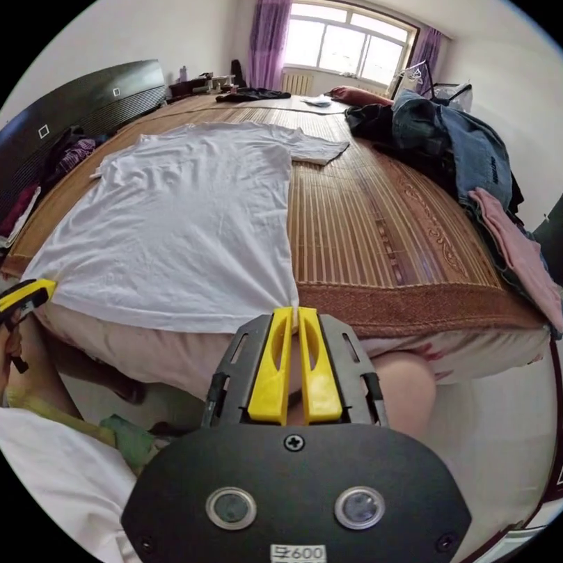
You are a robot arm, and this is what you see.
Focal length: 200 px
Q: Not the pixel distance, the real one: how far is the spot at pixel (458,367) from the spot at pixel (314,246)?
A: 0.353 m.
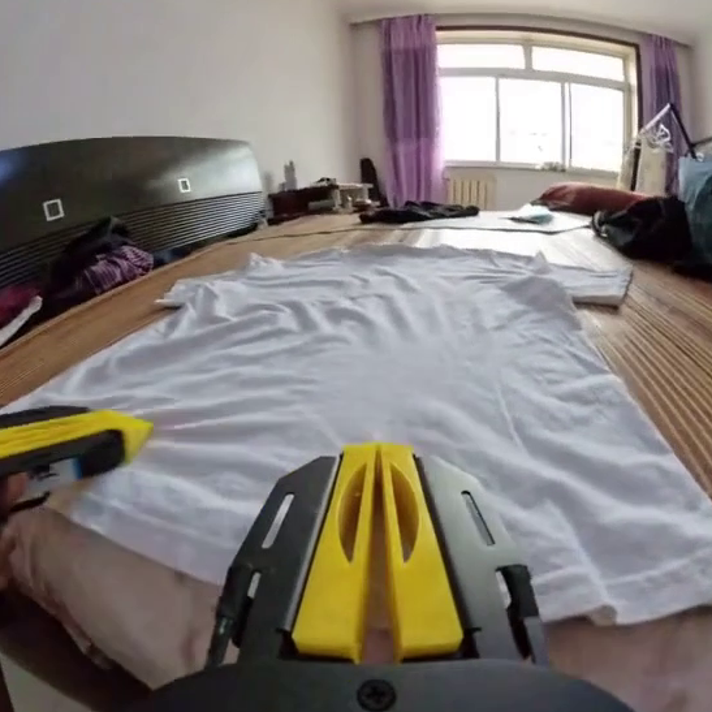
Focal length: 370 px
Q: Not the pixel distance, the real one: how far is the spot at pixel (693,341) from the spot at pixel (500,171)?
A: 4.779 m.
